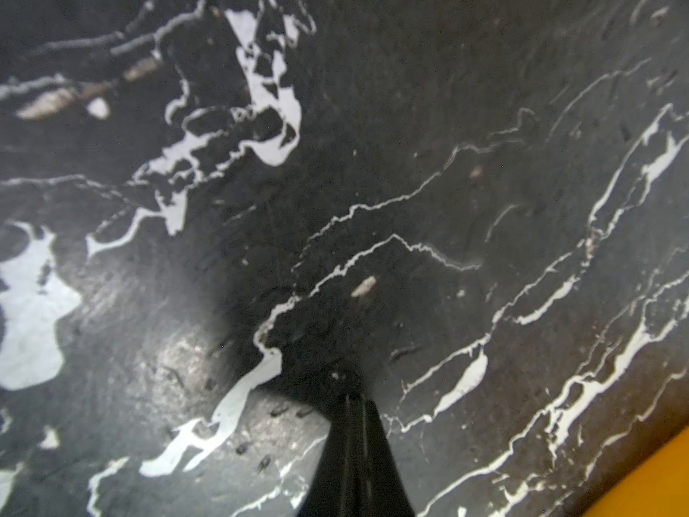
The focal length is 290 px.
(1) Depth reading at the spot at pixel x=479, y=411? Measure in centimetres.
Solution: 10.3 centimetres
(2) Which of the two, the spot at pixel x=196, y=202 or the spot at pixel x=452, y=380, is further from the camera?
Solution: the spot at pixel x=452, y=380
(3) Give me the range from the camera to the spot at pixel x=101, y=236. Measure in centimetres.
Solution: 6.7 centimetres
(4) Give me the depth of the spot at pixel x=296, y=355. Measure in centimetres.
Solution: 8.4 centimetres
